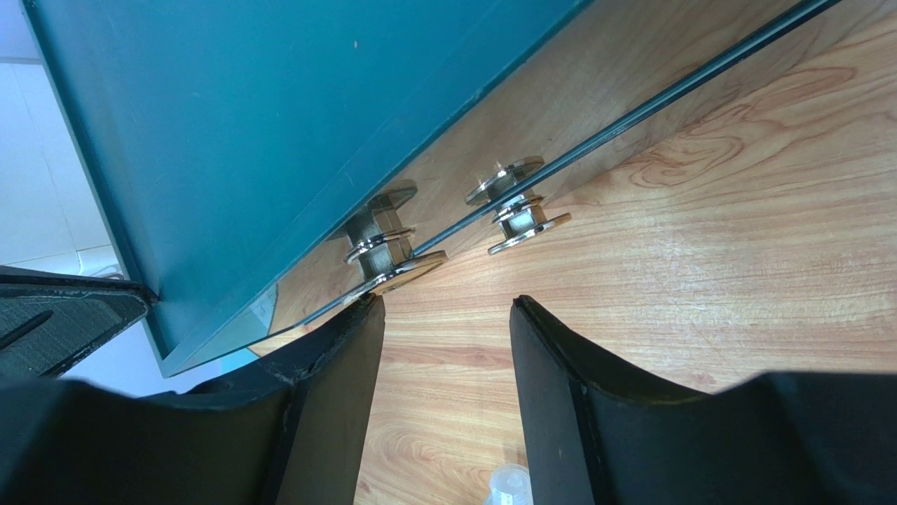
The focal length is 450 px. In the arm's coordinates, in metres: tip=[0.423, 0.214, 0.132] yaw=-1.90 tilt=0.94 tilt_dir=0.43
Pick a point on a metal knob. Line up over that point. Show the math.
Metal knob: at (395, 252)
Spot straight below the gripper: (596, 241)
Offset right in the image: about 0.010 m, ignoring height (the point only appears left of the landing spot because of the viewpoint)
Offset up in the image: about 0.024 m, ignoring height (the point only appears below the landing spot because of the viewpoint)
Image right, in the arm's axes = (cos(yaw), sin(yaw)) = (cos(-1.90), sin(-1.90)) = (-0.323, -0.946)
Image up, in the arm's axes = (-sin(yaw), cos(yaw)) = (0.946, -0.323)
Move = offset right * image right + offset up * image up = 0.010 * (-0.323, -0.946) + 0.024 * (0.946, -0.323) = (0.019, -0.017) m
New position = tip + move = (0.423, 0.214) + (0.019, -0.017) = (0.442, 0.197) m
Length of the move = sqrt(0.019^2 + (-0.017)^2) = 0.025 m
Already lined up (within 0.02 m)? 0.025 >= 0.02, so no
